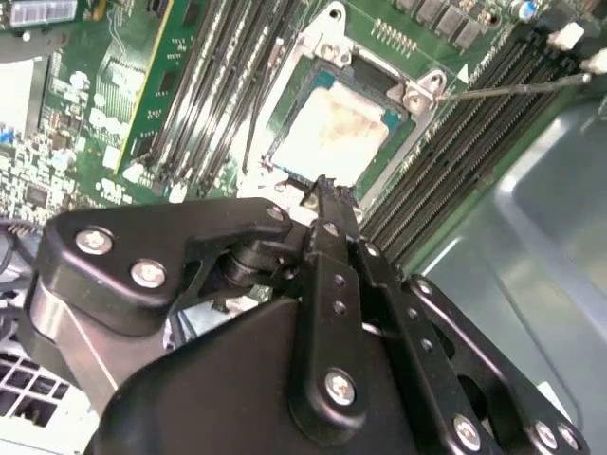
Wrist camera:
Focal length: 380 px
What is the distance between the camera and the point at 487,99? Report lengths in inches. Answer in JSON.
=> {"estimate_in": 7.1}
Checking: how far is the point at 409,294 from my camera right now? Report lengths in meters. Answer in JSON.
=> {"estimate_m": 0.104}
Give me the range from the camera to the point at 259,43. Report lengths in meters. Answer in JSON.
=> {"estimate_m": 0.167}
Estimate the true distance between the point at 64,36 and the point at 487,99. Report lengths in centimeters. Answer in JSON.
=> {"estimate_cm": 18.5}
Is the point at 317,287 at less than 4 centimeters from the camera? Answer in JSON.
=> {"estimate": false}
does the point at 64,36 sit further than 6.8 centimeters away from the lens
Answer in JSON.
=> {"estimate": true}
